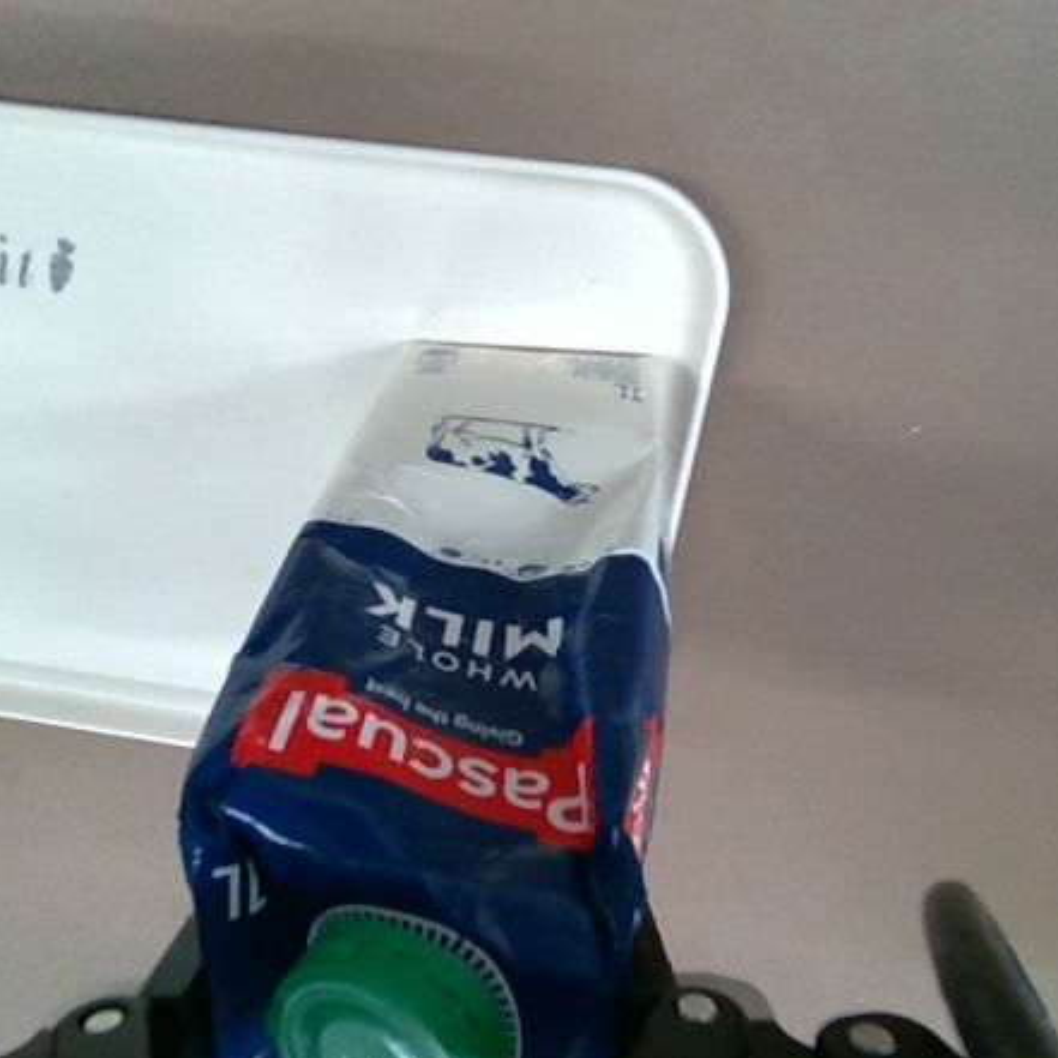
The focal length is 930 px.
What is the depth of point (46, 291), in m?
0.28
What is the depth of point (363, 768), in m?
0.13
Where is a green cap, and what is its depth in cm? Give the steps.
Location: (387, 1030)
Edge pixels: (274, 1036), (507, 1036)
Apparent size = 507 - 274 = 233 px
True size ≈ 3.0 cm
Distance = focal length * true size / apparent size = 930 * 3.0 / 233 = 12.0 cm
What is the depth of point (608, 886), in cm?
12.1
